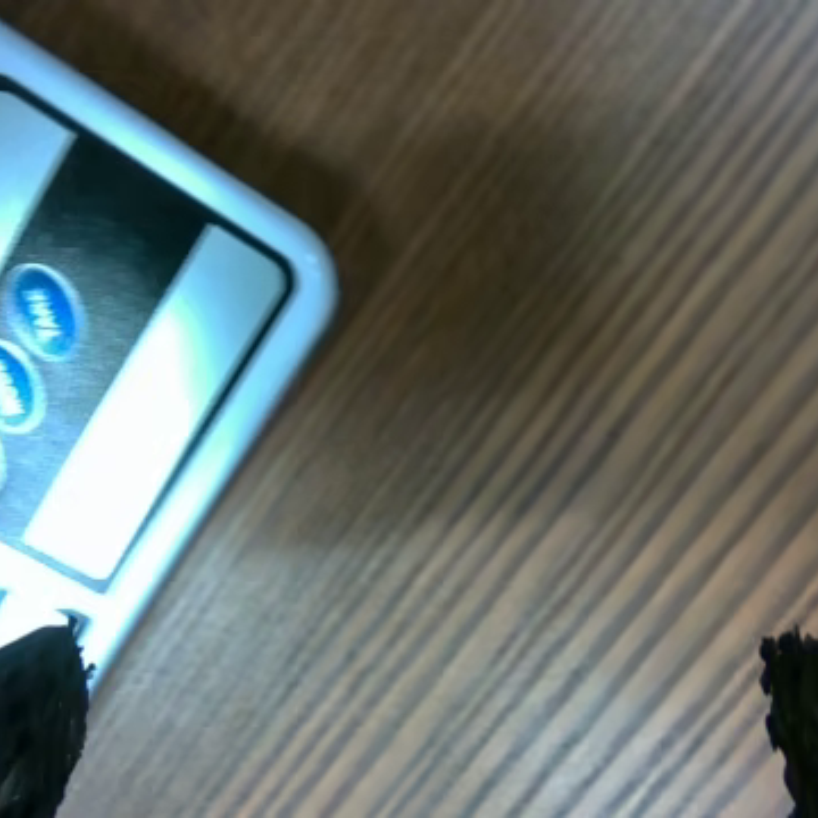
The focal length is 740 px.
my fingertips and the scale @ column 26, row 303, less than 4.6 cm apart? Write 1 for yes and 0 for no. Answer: 0
